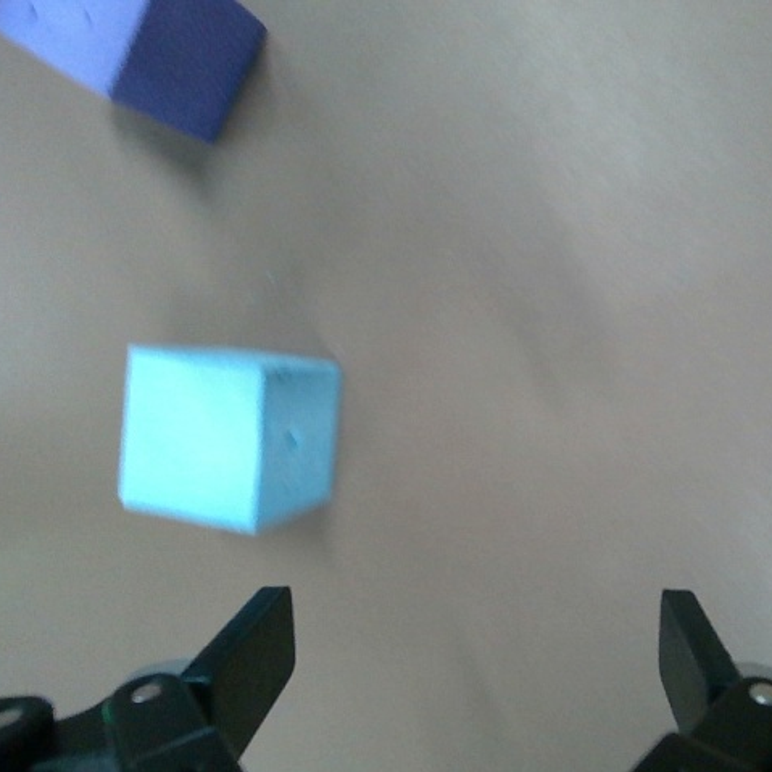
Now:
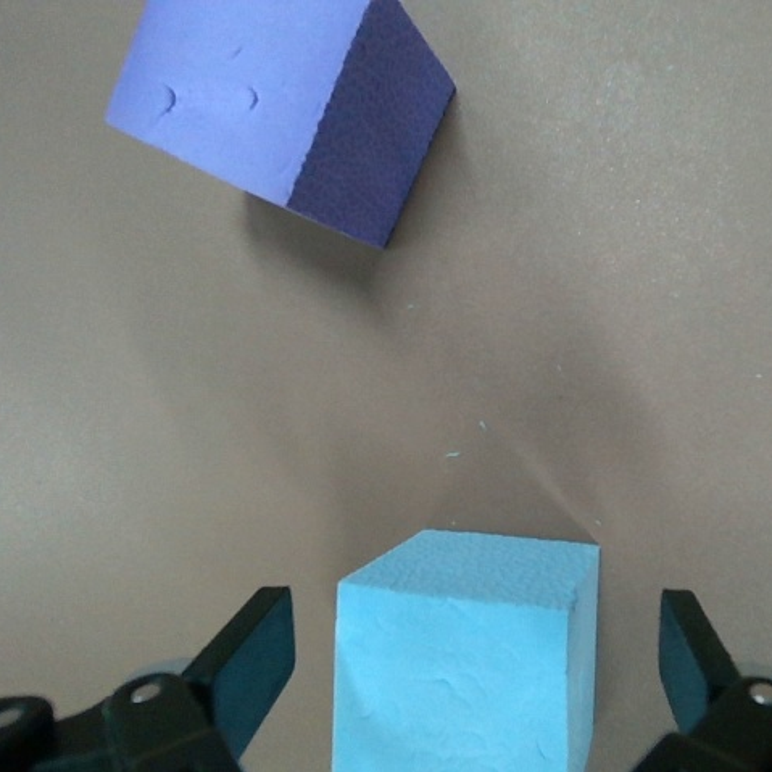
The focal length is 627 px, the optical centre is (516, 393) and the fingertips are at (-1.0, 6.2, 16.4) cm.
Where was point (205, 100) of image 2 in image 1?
[57, 17]
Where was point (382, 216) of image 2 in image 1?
[197, 115]
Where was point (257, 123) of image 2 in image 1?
[90, 36]
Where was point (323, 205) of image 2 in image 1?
[141, 100]
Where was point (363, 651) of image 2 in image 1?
[143, 390]
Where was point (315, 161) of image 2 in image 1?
[128, 66]
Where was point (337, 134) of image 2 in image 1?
[146, 48]
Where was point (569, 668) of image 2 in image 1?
[264, 412]
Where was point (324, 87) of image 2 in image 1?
[133, 14]
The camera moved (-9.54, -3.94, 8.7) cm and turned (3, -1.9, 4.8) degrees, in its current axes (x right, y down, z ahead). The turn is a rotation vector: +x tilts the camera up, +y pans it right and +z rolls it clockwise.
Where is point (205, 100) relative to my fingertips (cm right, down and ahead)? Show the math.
In image 1: (57, 17)
Lens distortion: small
Corrected for the turn = (57, 17) rotated by (-3, 1.9, -4.8) degrees = (73, 105)
Disparity in x = 73 - 205 = -132 px
Pixels from centre = 73 - 516 = -443 px
Depth = (focal length * move right - pixels from centre * move ahead) / disparity = (627 * (-9.54) - (-443) * 8.7) / (-132) = (-5981.58 - (-3854.1)) / (-132) = -2127.48 / (-132) = 16.1 cm
Right of the camera = (x - centre x) * depth / focal length = (205 - 516) * 16.1 / 627 = -8.0 cm
Down from the camera = (y - centre y) * depth / focal length = (100 - 393) * 16.1 / 627 = -7.5 cm
Offset = (right, down, depth) - fingertips = (-8.0, -7.5, 16.1) - (-1.0, 6.2, 16.4) = (-7.0, -13.7, -0.3) cm
Between the fingers? no
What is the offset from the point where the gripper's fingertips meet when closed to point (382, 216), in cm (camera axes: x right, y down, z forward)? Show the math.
In image 1: (197, 115)
Lens distortion: small
Corrected for the turn = (197, 115) rotated by (-3, 1.9, -4.8) degrees = (209, 183)
Disparity in x = 209 - 382 = -173 px
Pixels from centre = 209 - 516 = -307 px
Depth = (focal length * move right - pixels from centre * move ahead) / disparity = (627 * (-9.54) - (-307) * 8.7) / (-173) = (-5981.58 - (-2670.9)) / (-173) = -3310.68 / (-173) = 19.1 cm
Right of the camera = (x - centre x) * depth / focal length = (382 - 516) * 19.1 / 627 = -4.1 cm
Down from the camera = (y - centre y) * depth / focal length = (216 - 393) * 19.1 / 627 = -5.4 cm
Offset = (right, down, depth) - fingertips = (-4.1, -5.4, 19.1) - (-1.0, 6.2, 16.4) = (-3.1, -11.6, 2.7) cm
Between the fingers? no
